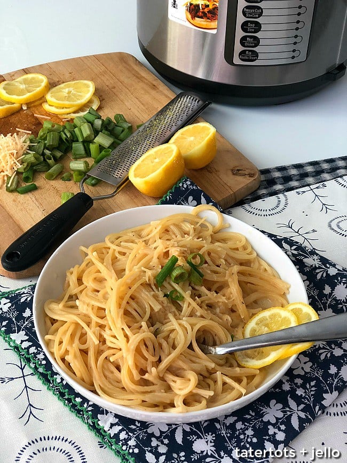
[request] Tell me the distance from the viewpoint to the sliced green onion at column 166, row 270. Report lengths in centimetres. Digits only.
[reply] 65.6
[request] What's the range from the camera to the white bowl at column 133, row 219 in centimetres? Digits only.
[reply] 72.4
[request] Find the depth of pixel column 224, row 394. Report lengths in centimetres. Digits only.
[reply] 61.9
[request] I'd like to know which is nearer the camera: the metal zester grater at column 147, row 140 or the pasta in bowl at column 162, row 310.
[reply] pasta in bowl
[request] Which is closer: the lemon slice at column 263, row 328, pixel column 56, row 193?
[reply] lemon slice at column 263, row 328
[request] please estimate depth for pixel column 341, row 379
Report lengths in centimetres. Digits only.
[reply] 64.9
